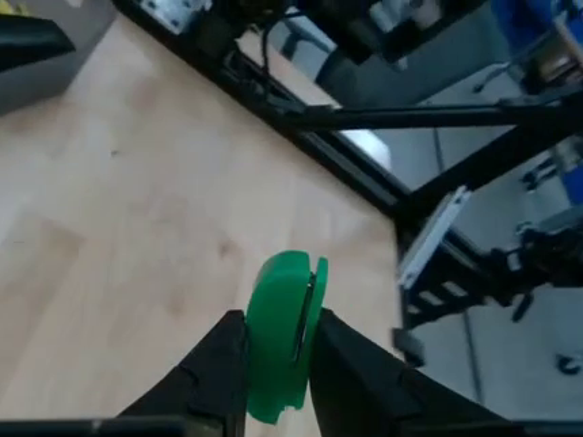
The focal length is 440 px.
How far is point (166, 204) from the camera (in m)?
0.395
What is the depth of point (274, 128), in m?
0.557
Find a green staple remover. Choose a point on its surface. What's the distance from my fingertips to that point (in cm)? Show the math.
Where the fingertips would meet: pixel (274, 325), depth ≈ 11.0 cm
Green staple remover: pixel (279, 334), depth ≈ 9.5 cm
Ahead = object depth − fingertip depth = 9.5 − 11.0 = -1.5 cm
Right of the fingertips ≈ 0.0 cm
Down from the fingertips ≈ -0.1 cm
Total distance = √(ahead² + right² + down²) = √((-1.5)² + 0.0² + (-0.1)²) = 1.5 cm
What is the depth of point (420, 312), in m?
0.754
